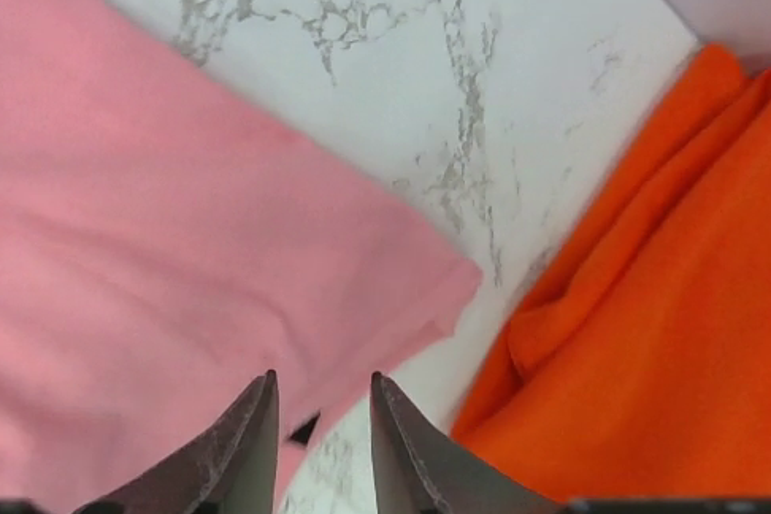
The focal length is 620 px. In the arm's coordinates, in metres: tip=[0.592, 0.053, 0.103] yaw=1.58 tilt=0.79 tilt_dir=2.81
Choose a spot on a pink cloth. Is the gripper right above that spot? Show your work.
Pink cloth: at (76, 240)
Going straight down, the gripper lands at: (255, 340)
Offset right in the picture ≈ -0.058 m
Offset up in the picture ≈ 0.037 m
Picture right, in the arm's axes = (cos(yaw), sin(yaw)) = (cos(1.58), sin(1.58)) = (-0.009, 1.000)
Picture up, in the arm's axes = (-sin(yaw), cos(yaw)) = (-1.000, -0.009)
Move = offset right · picture right + offset up · picture up = -0.058 · (-0.009, 1.000) + 0.037 · (-1.000, -0.009) = (-0.036, -0.058) m
Goal = tip + move = (0.592, 0.053) + (-0.036, -0.058) = (0.556, -0.005) m
Length of the move = √((-0.036)² + (-0.058)²) = 0.068 m
Lined up (within 0.02 m)? 0.068 ≥ 0.02, so no
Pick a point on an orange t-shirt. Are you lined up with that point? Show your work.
Orange t-shirt: at (667, 364)
Going straight down, the gripper lands at: (255, 340)
Offset right in the picture ≈ 0.153 m
Offset up in the picture ≈ -0.013 m
Picture right, in the arm's axes = (cos(yaw), sin(yaw)) = (cos(1.58), sin(1.58)) = (-0.009, 1.000)
Picture up, in the arm's axes = (-sin(yaw), cos(yaw)) = (-1.000, -0.009)
Move = offset right · picture right + offset up · picture up = 0.153 · (-0.009, 1.000) + (-0.013) · (-1.000, -0.009) = (0.012, 0.153) m
Goal = tip + move = (0.592, 0.053) + (0.012, 0.153) = (0.604, 0.206) m
Length of the move = √(0.012² + 0.153²) = 0.153 m
Lined up (within 0.02 m)? 0.153 ≥ 0.02, so no
